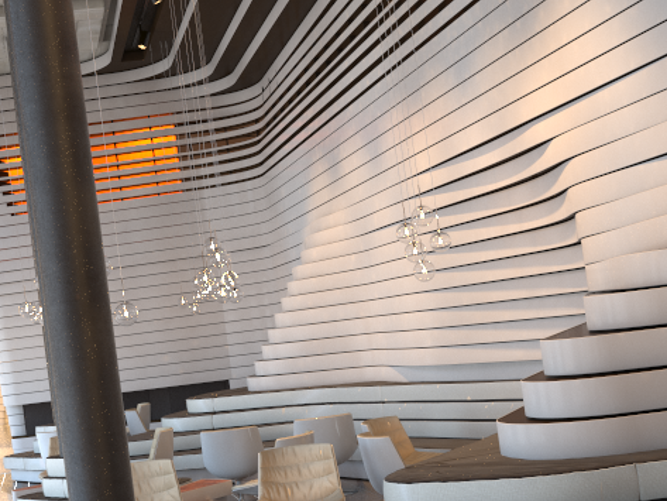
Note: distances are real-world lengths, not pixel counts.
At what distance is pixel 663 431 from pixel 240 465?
21.0ft

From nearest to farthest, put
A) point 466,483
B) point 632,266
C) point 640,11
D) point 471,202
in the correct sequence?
point 466,483 < point 632,266 < point 640,11 < point 471,202

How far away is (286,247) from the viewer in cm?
1771

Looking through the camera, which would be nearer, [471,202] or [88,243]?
[88,243]

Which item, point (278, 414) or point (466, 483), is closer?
point (466, 483)

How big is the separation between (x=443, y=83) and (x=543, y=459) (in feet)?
18.0

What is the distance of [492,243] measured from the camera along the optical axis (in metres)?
10.8

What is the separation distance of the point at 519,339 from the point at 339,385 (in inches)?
126

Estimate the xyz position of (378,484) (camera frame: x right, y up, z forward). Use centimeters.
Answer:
(33, -174, 929)

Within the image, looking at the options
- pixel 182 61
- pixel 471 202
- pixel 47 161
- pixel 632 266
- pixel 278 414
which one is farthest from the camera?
pixel 182 61

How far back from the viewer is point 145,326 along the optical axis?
19504 mm

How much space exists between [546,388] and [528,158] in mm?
3883

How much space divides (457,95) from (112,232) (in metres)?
10.2

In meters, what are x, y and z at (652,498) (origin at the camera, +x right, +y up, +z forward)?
(1.32, -1.04, 5.35)

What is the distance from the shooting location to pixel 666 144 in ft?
23.6

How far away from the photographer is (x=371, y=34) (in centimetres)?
1303

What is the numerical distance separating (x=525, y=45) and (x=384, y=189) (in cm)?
402

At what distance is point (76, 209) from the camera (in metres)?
6.92

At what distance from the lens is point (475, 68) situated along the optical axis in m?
9.95

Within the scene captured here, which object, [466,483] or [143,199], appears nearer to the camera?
[466,483]

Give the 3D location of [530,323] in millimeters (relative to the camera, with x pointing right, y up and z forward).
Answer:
(1666, -630, 10815)

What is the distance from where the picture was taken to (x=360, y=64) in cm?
1308

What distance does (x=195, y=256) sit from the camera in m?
19.5
